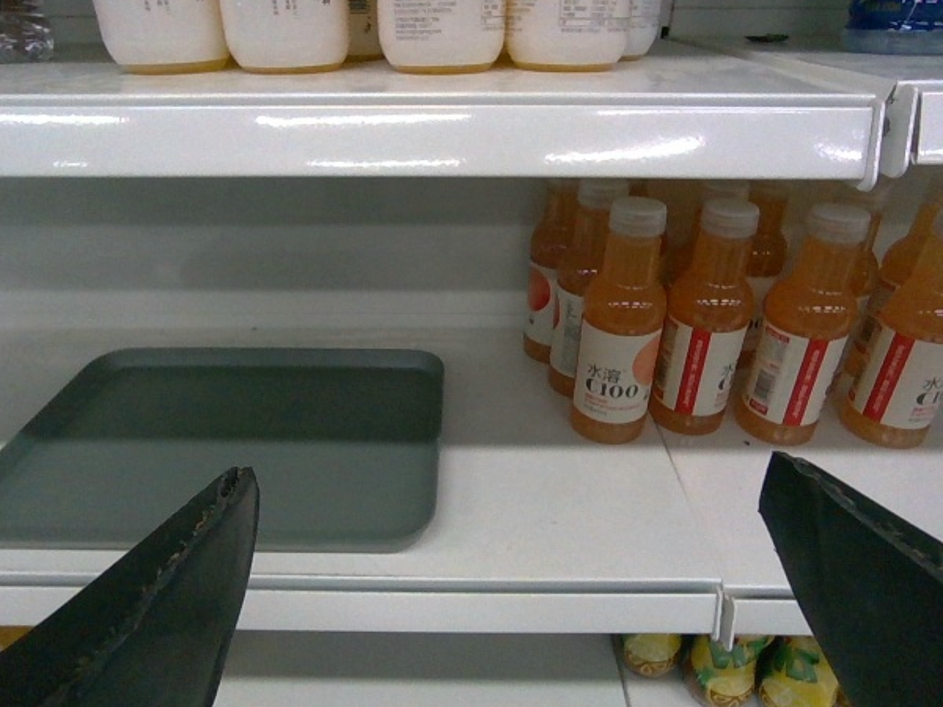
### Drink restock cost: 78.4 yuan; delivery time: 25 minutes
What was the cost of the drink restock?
The drink restock cost 78.4 yuan.

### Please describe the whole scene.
White shelves are seen from the front, with a dark grey-green tray on the left of the middle shelf and bottles of orange drink on the right. The bottoms of pale containers show on the shelf above, and some yellow and green packages are partly visible below. Two dark gripper fingers reach in from the lower corners.

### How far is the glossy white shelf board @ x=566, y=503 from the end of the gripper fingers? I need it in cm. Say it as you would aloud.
Thirty-eight centimetres.

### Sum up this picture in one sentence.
A gripper with two dark fingers faces a white store shelf that holds an empty tray and a group of orange drink bottles.

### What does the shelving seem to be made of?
It looks like white painted metal.

